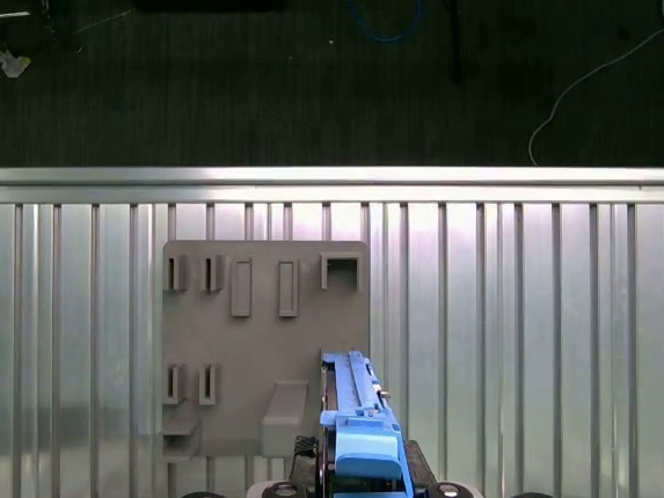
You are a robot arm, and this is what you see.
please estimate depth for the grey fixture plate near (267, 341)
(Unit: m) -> ~0.456 m
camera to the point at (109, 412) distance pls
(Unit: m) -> ~0.460 m
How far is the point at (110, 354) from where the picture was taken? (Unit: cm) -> ~46.3 cm
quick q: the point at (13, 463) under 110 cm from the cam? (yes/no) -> yes
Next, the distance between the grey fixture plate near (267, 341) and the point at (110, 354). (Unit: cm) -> ~16.3 cm
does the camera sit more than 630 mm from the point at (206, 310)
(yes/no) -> no
